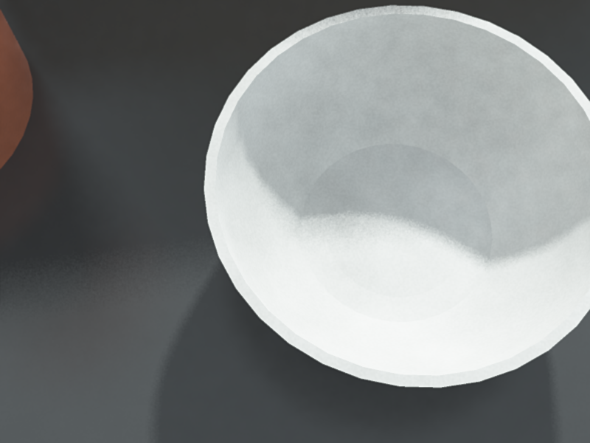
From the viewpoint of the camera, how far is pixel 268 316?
8.40 inches

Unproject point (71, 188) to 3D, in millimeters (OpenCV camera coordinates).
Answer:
(-75, -11, 274)

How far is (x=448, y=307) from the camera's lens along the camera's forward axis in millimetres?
255

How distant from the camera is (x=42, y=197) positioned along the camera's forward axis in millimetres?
273

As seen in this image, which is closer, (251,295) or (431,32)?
(251,295)

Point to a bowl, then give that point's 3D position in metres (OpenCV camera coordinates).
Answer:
[406,196], at (0.037, -0.008, 0.270)

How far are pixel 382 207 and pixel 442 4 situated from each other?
8.8 cm

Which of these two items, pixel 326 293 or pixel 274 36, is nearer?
pixel 326 293

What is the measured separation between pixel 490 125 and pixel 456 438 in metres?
0.099

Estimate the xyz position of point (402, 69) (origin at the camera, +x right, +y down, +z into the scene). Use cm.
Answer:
(3.5, -4.9, 26.5)

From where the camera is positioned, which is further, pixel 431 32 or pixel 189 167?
pixel 189 167

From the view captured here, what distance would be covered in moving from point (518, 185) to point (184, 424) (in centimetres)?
12.8

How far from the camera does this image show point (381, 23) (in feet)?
0.827

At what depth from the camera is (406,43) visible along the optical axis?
25.9 cm

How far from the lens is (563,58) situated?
0.295 m

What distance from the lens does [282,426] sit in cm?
24.5

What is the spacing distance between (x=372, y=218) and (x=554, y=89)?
0.068 m

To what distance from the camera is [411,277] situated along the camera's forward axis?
259 mm
